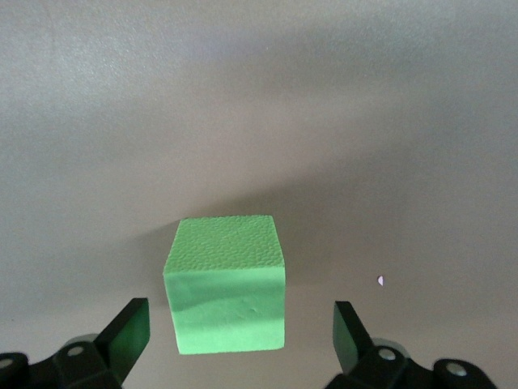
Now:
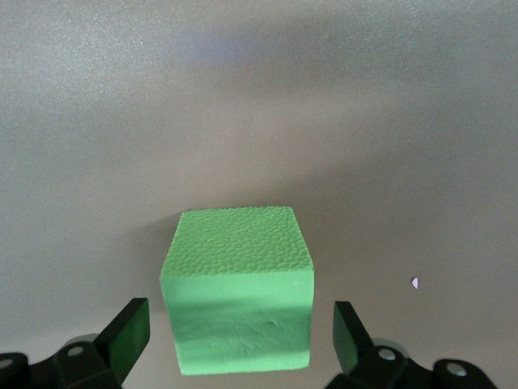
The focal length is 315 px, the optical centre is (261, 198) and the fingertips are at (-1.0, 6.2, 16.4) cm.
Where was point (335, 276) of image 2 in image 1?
[308, 275]
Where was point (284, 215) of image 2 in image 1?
[265, 222]
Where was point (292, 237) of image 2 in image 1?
[270, 241]
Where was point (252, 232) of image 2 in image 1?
[237, 237]
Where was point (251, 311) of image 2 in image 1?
[236, 300]
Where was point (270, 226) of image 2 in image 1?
[253, 232]
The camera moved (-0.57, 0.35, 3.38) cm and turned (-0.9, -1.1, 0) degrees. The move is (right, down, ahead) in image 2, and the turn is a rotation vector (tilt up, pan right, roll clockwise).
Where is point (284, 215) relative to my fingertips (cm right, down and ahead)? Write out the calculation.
In image 1: (265, 222)
Lens distortion: small
Corrected for the turn = (265, 222) rotated by (0.9, 1.1, 0) degrees = (271, 217)
Parallax in x = 271 - 284 = -13 px
Pixels from centre = 271 - 261 = 10 px
Depth = (focal length * move right - pixels from centre * move ahead) / parallax = (315 * (-0.57) - 10 * 3.38) / (-13) = (-179.55 - 33.8) / (-13) = -213.35 / (-13) = 16.4 cm
Right of the camera = (x - centre x) * depth / focal length = (284 - 261) * 16.4 / 315 = 1.2 cm
Down from the camera = (y - centre y) * depth / focal length = (215 - 198) * 16.4 / 315 = 0.9 cm
Offset = (right, down, depth) - fingertips = (1.2, 0.9, 16.4) - (-1.0, 6.2, 16.4) = (2.2, -5.3, 0.0) cm
If I closed now, would that point be between the fingertips? no
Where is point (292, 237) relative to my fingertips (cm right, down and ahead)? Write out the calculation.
In image 1: (270, 241)
Lens distortion: small
Corrected for the turn = (270, 241) rotated by (0.9, 1.1, 0) degrees = (276, 236)
Parallax in x = 276 - 292 = -16 px
Pixels from centre = 276 - 261 = 15 px
Depth = (focal length * move right - pixels from centre * move ahead) / parallax = (315 * (-0.57) - 15 * 3.38) / (-16) = (-179.55 - 50.7) / (-16) = -230.25 / (-16) = 14.4 cm
Right of the camera = (x - centre x) * depth / focal length = (292 - 261) * 14.4 / 315 = 1.4 cm
Down from the camera = (y - centre y) * depth / focal length = (237 - 198) * 14.4 / 315 = 1.8 cm
Offset = (right, down, depth) - fingertips = (1.4, 1.8, 14.4) - (-1.0, 6.2, 16.4) = (2.4, -4.4, -2.0) cm
If I closed now, would that point be between the fingertips? no
